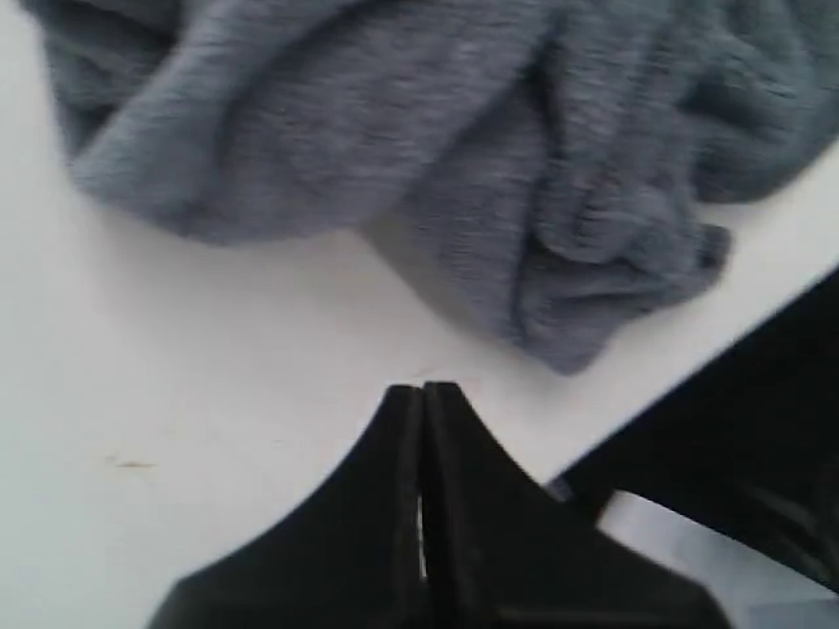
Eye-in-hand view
**I need the offset from my fingertips to the towel at column 546, row 140 along my own left/right, up/down and forward/back axes.**
0.036 m right, 0.045 m up, 0.089 m forward.

